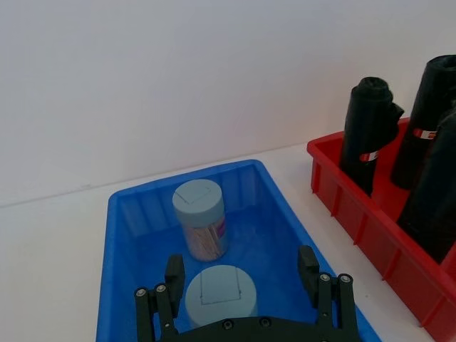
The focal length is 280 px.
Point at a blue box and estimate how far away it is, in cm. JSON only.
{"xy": [265, 231], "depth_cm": 32.8}
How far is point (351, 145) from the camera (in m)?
0.290
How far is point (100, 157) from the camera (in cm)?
40.1
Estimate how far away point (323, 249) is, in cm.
31.2
